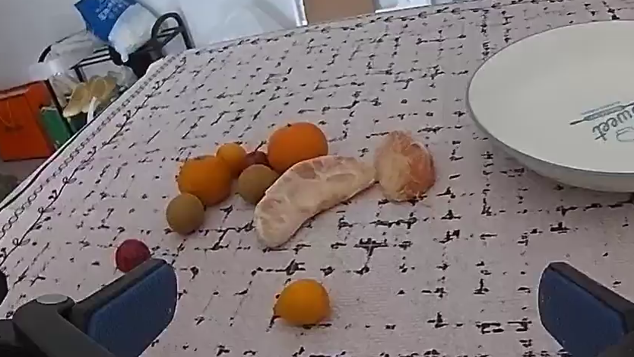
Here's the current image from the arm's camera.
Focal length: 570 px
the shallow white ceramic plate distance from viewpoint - 16.2 in
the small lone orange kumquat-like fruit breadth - 1.2 in
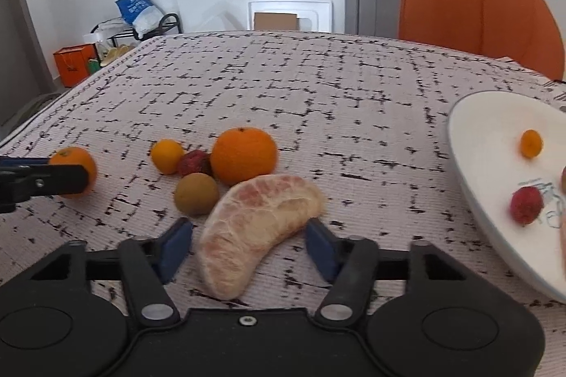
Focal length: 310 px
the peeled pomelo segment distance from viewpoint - 6.0 in
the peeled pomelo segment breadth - 1.5 in
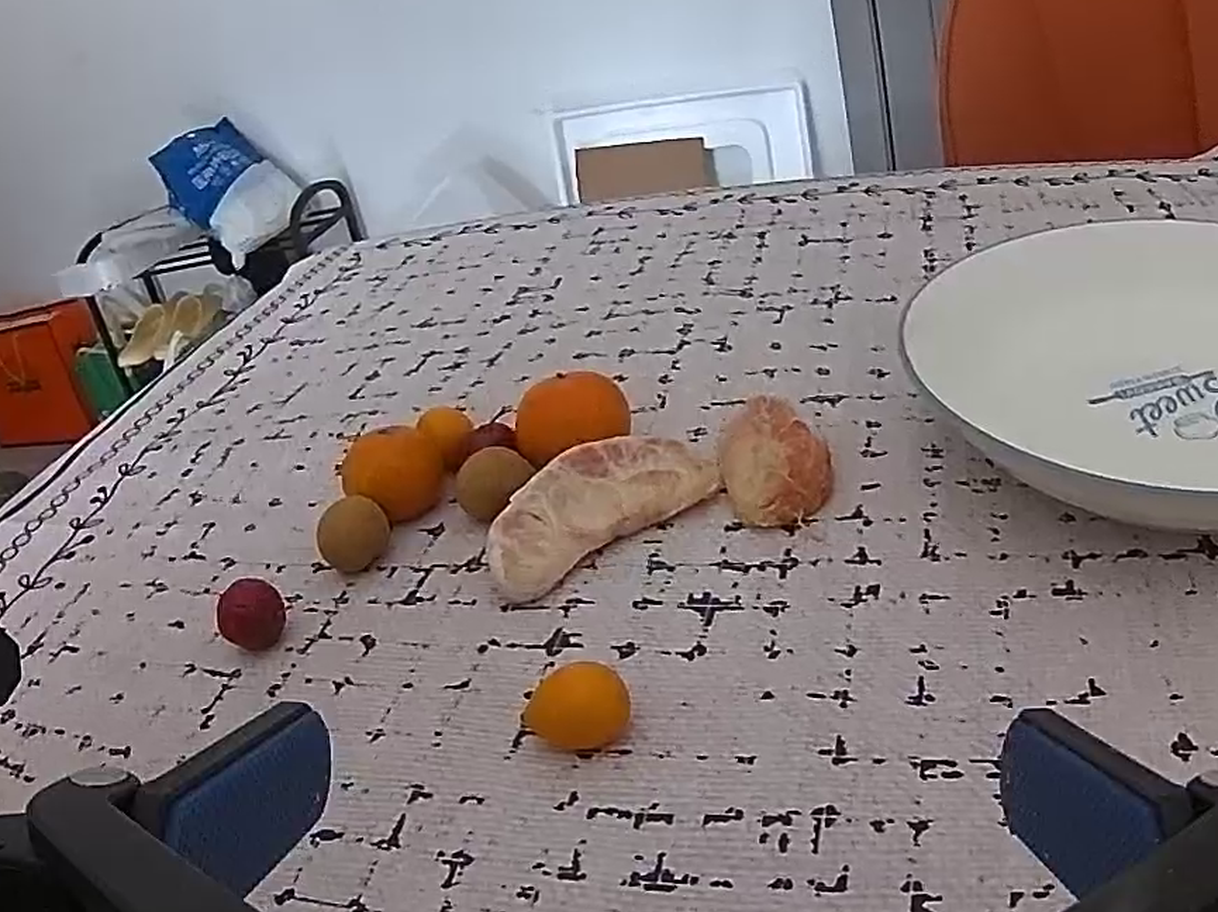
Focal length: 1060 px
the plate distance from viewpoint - 14.5 in
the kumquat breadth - 1.0 in
